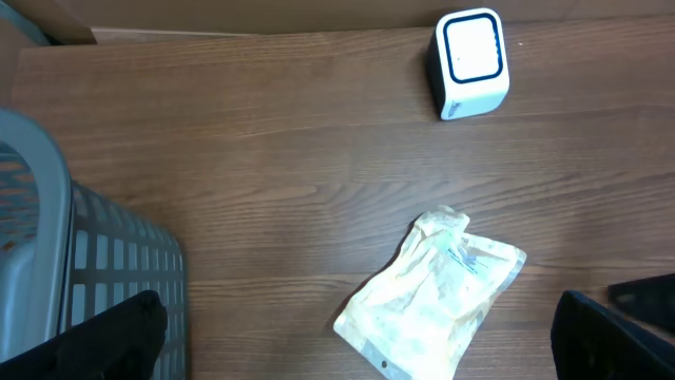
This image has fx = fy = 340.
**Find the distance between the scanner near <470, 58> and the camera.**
0.451 metres.

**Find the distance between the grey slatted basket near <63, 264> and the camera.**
0.194 metres.

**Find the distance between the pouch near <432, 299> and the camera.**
0.424 metres.

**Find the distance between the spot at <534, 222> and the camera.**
0.473 metres.

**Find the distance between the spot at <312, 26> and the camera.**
0.560 metres.

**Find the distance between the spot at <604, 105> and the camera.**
0.514 metres.

